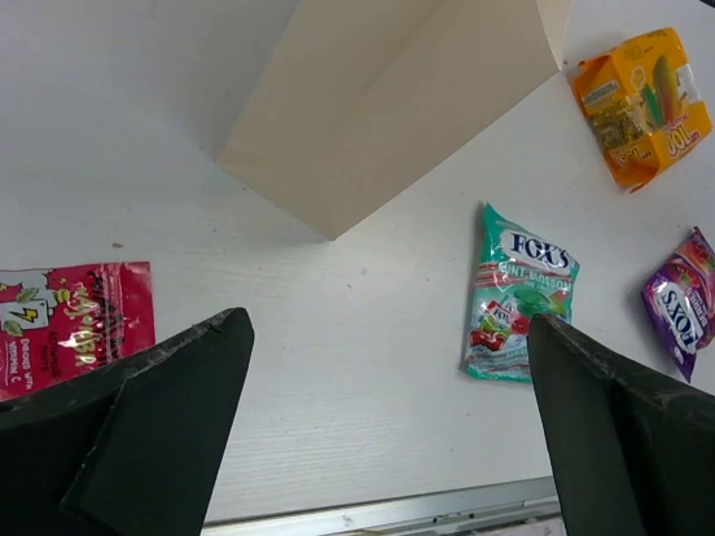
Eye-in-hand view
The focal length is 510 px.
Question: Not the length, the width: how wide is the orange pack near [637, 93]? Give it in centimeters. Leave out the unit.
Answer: 14.2

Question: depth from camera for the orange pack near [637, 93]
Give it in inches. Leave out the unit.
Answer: 22.9

